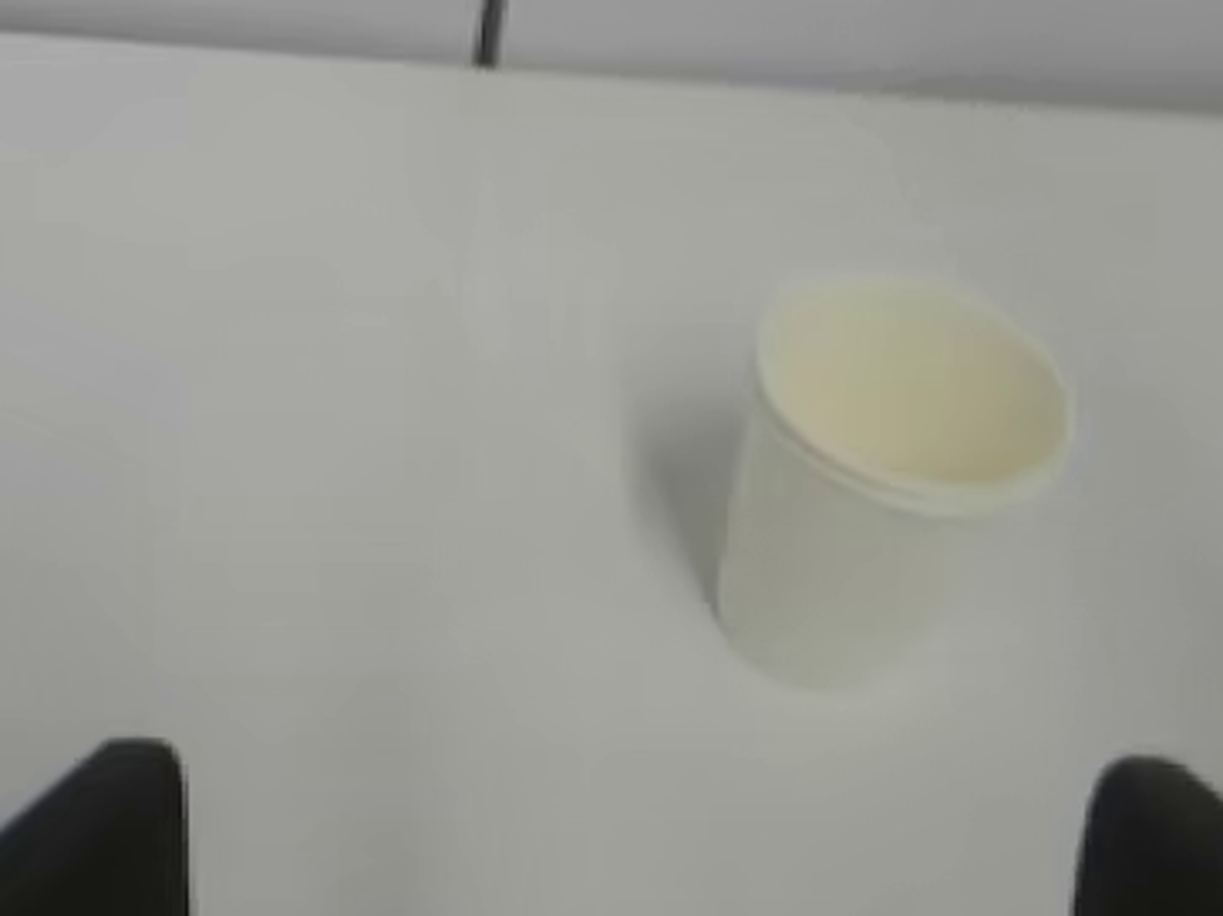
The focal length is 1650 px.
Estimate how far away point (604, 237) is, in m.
0.533
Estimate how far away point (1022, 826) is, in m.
0.383
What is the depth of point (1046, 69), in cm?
64.3
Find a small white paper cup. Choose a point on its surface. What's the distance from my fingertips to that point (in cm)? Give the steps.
Where the fingertips would meet: at (657, 876), depth ≈ 12.0 cm
Small white paper cup: at (907, 415), depth ≈ 40.8 cm
Ahead = object depth - fingertip depth = 40.8 - 12.0 = 28.8 cm
Right of the fingertips ≈ 6.8 cm
Down from the fingertips ≈ -2.8 cm
Straight-line distance = √(ahead² + right² + down²) = √(28.8² + 6.8² + (-2.8)²) = 29.7 cm
